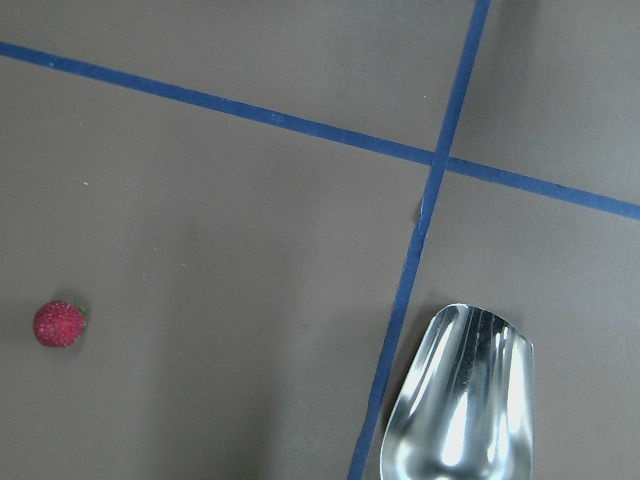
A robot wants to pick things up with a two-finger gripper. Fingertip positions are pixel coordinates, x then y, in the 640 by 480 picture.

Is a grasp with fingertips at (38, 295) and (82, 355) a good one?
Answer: Yes

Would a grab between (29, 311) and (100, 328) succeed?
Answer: Yes

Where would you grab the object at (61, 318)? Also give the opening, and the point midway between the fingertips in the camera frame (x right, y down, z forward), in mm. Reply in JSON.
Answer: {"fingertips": [[52, 285], [77, 359]], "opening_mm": 55, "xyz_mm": [-180, 59, 324]}

